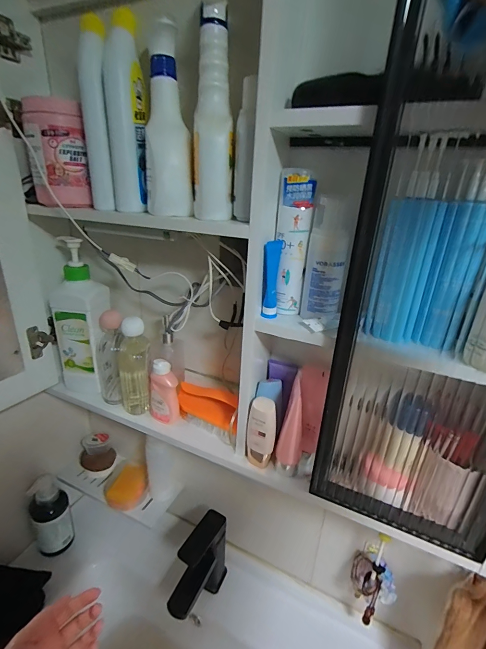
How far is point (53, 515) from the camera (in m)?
0.658
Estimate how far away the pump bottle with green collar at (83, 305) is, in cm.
59.9
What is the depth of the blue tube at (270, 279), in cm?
41.4
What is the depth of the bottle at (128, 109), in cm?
44.7
